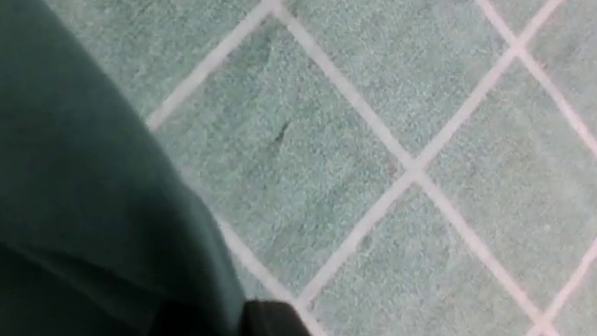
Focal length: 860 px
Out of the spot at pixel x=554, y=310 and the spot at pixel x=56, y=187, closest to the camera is the spot at pixel x=56, y=187.
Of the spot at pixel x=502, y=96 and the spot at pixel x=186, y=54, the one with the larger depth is the spot at pixel x=502, y=96.
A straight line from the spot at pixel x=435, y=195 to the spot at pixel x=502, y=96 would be 27 millimeters long.
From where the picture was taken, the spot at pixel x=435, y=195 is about 182 millimeters away.
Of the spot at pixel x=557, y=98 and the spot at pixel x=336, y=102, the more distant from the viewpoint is the spot at pixel x=557, y=98.
